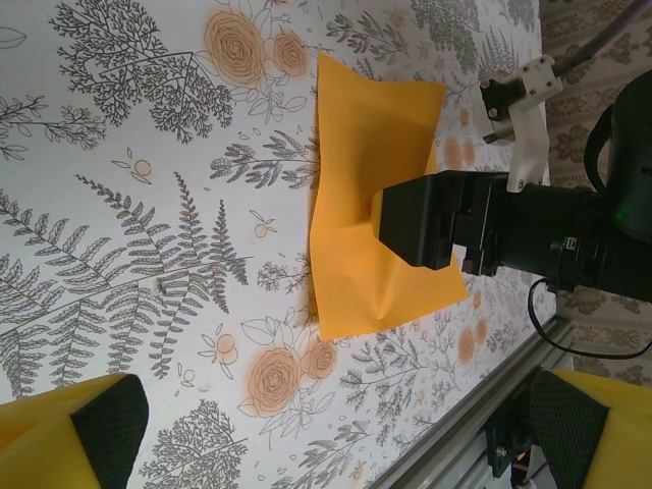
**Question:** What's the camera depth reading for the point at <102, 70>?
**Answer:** 17.3 cm

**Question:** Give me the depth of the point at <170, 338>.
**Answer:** 19.4 cm

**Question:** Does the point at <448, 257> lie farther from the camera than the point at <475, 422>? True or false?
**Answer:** False

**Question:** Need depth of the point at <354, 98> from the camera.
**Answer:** 29.7 cm

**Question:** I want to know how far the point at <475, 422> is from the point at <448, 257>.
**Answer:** 27.4 cm

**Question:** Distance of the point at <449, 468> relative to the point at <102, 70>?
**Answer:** 44.1 cm

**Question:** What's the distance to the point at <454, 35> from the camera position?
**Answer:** 42.0 cm

